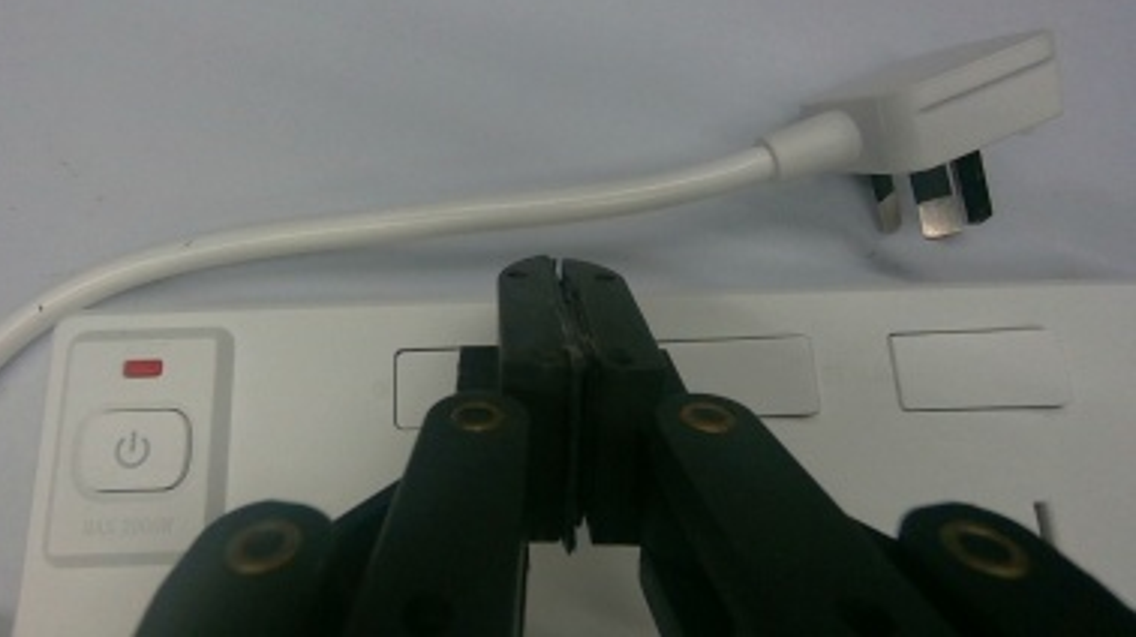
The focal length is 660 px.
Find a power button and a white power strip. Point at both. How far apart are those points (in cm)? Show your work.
Power button: at (133, 446), depth: about 10.9 cm
White power strip: at (942, 395), depth: about 11.3 cm
Difference across the image: about 13.9 cm
Depth difference = 11.3 - 10.9 = 0.4 cm
Total distance = sqrt(difference across the image^2 + depth difference^2) = sqrt(13.9^2 + 0.4^2) = 13.9 cm
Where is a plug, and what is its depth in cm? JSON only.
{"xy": [969, 94], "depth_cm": 11.6}
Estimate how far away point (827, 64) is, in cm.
15.7
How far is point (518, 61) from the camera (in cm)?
15.7
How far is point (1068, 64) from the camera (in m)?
0.157
